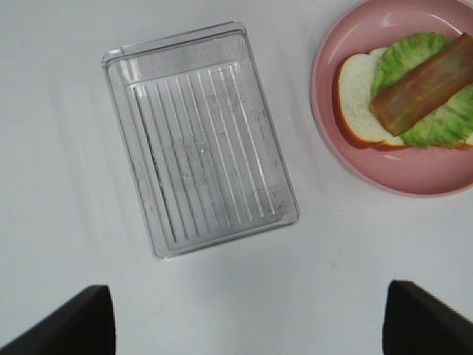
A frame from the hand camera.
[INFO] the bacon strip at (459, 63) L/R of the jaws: Right
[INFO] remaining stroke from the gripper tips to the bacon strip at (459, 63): 343 mm
